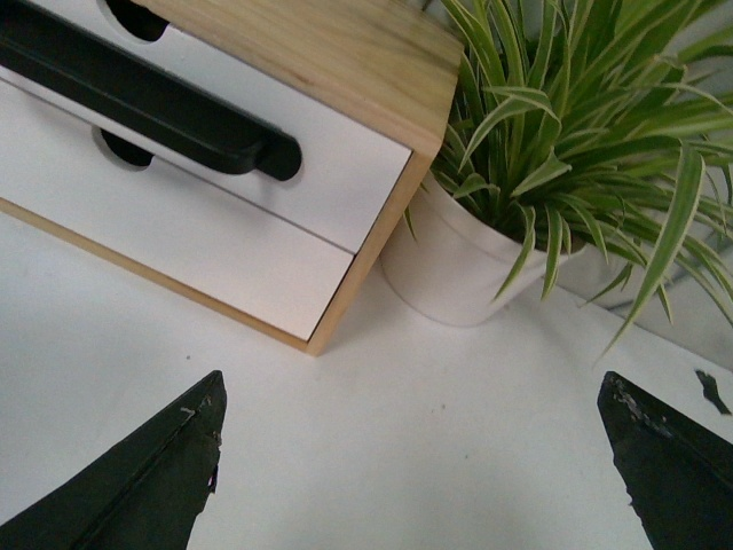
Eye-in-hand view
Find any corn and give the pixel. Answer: Not visible
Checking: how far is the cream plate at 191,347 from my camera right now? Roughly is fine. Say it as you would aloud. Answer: Cream plate not found
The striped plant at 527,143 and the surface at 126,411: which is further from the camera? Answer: The striped plant at 527,143
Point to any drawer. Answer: 345,185
